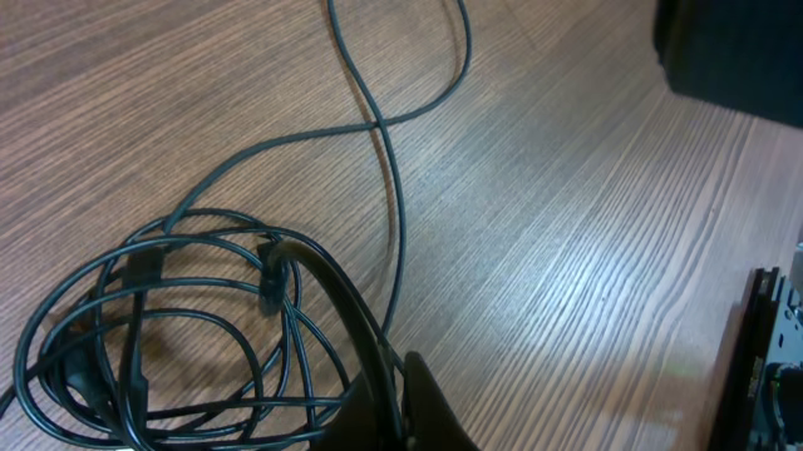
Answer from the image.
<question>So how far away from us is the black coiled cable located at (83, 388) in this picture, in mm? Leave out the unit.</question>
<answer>159</answer>
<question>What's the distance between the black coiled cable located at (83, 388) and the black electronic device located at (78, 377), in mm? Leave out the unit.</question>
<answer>5</answer>
